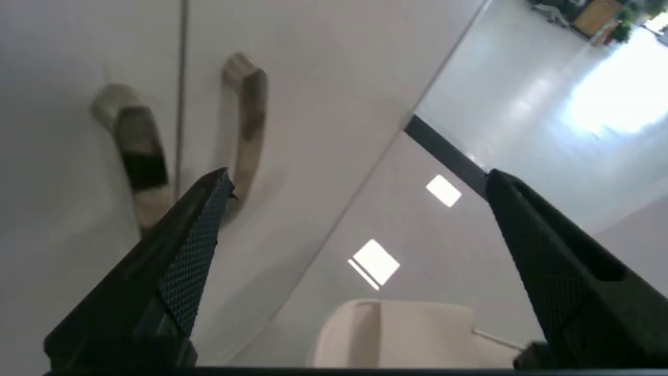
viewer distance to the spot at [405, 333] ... 10 inches.
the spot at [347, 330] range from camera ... 10 inches.
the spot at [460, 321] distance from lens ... 11 inches.
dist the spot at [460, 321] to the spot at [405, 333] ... 2 inches.
